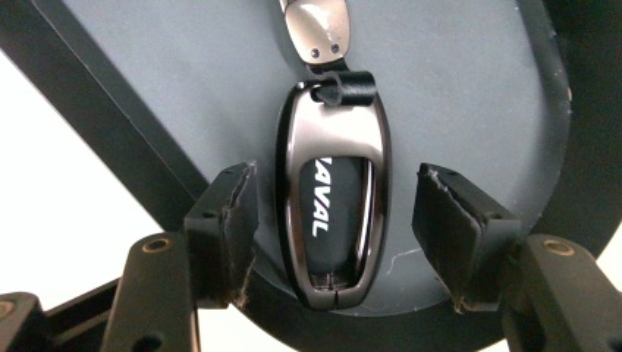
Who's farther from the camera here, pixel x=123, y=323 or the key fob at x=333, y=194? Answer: The key fob at x=333, y=194
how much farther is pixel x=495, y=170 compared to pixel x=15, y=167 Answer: 23 mm
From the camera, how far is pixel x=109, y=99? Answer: 108 mm
